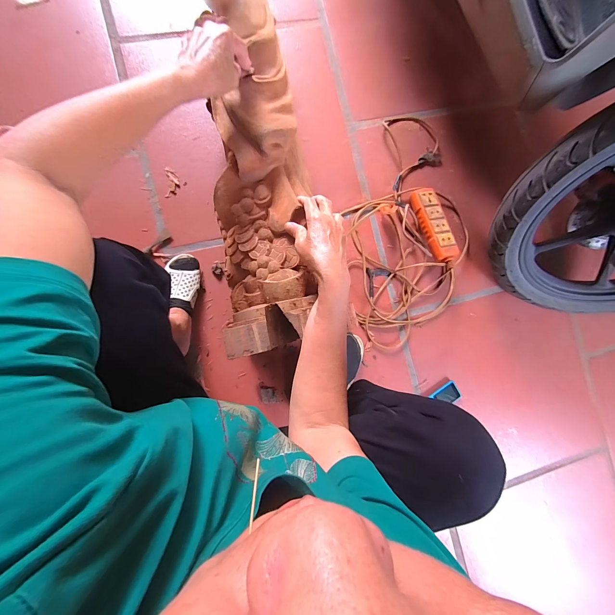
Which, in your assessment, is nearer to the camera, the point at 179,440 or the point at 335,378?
the point at 179,440

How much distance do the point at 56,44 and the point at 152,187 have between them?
1.258ft

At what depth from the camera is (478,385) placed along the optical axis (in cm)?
77.9

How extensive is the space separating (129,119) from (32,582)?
1.178 feet

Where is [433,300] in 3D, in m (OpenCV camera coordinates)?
(0.330, -0.020, 0.746)

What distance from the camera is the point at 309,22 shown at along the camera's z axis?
740 mm

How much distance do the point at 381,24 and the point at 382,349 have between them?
0.891 meters

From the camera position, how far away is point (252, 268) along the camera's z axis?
43.9 cm

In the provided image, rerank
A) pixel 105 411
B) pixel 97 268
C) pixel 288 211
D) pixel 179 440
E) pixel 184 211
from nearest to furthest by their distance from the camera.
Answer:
pixel 105 411 < pixel 179 440 < pixel 97 268 < pixel 288 211 < pixel 184 211

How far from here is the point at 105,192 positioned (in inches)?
24.89

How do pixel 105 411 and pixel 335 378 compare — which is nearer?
pixel 105 411

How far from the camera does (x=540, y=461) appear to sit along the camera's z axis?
790 mm

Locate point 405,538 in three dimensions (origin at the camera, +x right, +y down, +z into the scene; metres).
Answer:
(0.082, 0.192, 0.236)

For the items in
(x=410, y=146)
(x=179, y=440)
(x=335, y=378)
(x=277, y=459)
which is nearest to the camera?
(x=179, y=440)

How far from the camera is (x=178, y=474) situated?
0.542 feet

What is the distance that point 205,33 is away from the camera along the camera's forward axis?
360 millimetres

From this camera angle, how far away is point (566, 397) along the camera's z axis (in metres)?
0.813

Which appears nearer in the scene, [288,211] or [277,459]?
[277,459]

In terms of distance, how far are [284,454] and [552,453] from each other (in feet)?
2.950

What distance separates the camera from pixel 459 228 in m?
0.776

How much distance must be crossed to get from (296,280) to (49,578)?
360 mm

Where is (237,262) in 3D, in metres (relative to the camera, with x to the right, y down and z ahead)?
(-0.114, -0.073, 0.461)

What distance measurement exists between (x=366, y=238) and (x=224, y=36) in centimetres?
48.2
